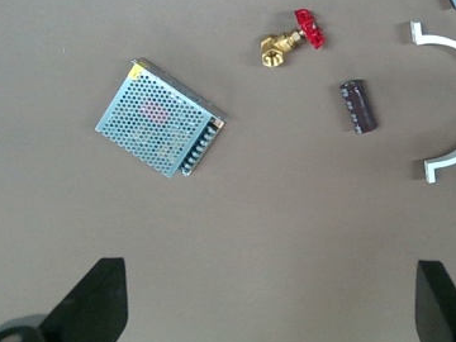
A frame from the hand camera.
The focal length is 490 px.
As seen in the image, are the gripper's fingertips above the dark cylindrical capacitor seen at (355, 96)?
no

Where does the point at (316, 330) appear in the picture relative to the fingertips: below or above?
below

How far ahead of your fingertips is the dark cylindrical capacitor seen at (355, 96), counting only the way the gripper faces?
0.433 m

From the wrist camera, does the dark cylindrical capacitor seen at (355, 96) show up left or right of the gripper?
right

